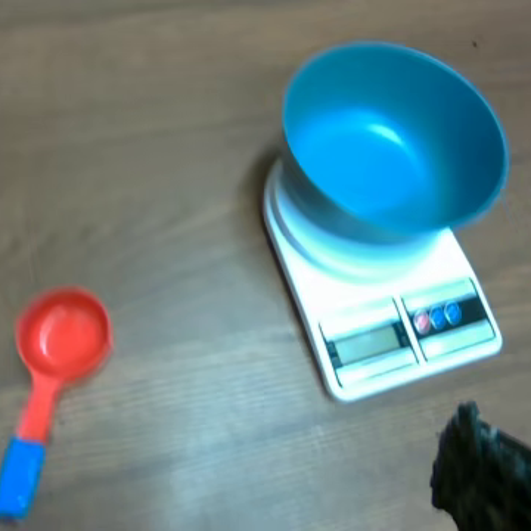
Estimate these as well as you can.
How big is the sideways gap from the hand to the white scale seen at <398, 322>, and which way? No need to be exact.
The lateral move that lines the hand up with the white scale is 14 cm to the right.
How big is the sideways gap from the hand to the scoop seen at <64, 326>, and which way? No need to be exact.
The lateral move that lines the hand up with the scoop seen at <64, 326> is 11 cm to the left.
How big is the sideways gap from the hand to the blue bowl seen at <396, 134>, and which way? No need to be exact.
The lateral move that lines the hand up with the blue bowl is 15 cm to the right.
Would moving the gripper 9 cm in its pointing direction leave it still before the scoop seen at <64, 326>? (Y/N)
Y
